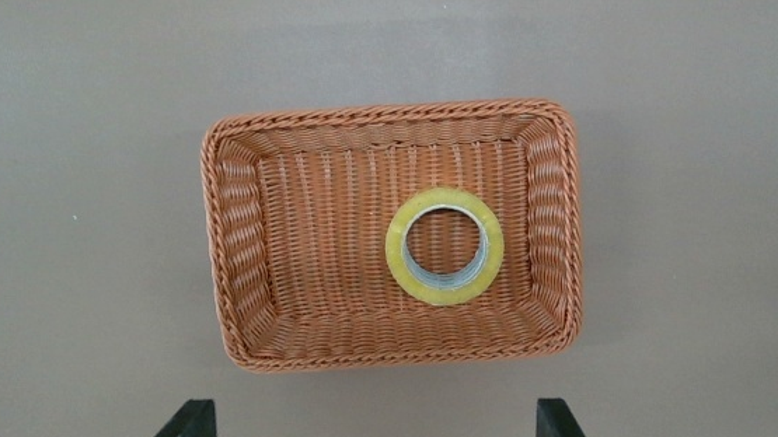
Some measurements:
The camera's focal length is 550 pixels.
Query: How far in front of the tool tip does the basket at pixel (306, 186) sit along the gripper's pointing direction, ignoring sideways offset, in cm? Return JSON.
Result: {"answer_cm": 39.0}
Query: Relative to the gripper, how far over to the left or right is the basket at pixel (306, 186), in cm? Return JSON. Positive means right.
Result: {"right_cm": -9.7}
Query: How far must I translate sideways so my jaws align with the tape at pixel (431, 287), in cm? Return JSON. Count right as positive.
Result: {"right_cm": 2.7}
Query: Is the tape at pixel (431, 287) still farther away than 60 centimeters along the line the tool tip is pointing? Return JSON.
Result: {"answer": false}
